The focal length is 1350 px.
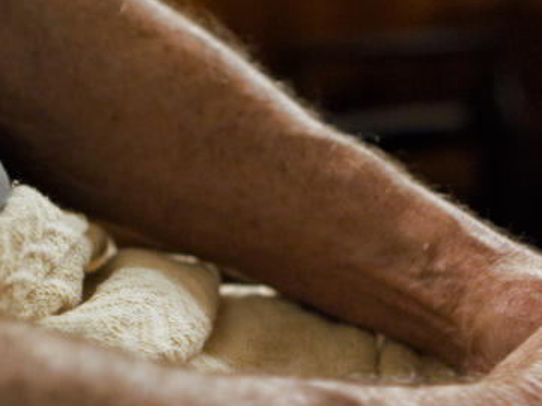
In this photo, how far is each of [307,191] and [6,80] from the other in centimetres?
19

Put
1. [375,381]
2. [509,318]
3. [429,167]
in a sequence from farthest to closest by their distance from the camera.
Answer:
[429,167], [509,318], [375,381]

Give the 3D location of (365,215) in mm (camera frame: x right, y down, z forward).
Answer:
(54, 7, 768)

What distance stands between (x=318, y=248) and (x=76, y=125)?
16 centimetres

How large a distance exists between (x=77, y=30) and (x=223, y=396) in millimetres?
389

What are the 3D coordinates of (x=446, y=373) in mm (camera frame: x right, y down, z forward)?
(94, 92, 724)

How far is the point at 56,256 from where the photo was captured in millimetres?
660

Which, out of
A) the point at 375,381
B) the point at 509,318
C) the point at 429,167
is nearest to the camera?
the point at 375,381

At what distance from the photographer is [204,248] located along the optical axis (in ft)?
2.66

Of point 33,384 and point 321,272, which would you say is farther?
point 321,272

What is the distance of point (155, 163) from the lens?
0.81 metres

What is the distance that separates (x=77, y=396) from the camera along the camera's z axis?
451mm

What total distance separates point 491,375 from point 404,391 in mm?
61

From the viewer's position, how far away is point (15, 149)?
827mm

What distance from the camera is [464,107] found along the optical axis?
3030 millimetres

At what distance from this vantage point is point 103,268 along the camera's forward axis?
747 mm

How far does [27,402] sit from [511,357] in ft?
0.77

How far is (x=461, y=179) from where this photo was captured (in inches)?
121

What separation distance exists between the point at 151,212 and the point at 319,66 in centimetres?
218

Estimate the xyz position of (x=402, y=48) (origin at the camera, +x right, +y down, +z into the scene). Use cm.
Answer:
(27, -32, 277)

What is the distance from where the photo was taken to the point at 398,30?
9.92 feet

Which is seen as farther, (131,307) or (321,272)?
(321,272)
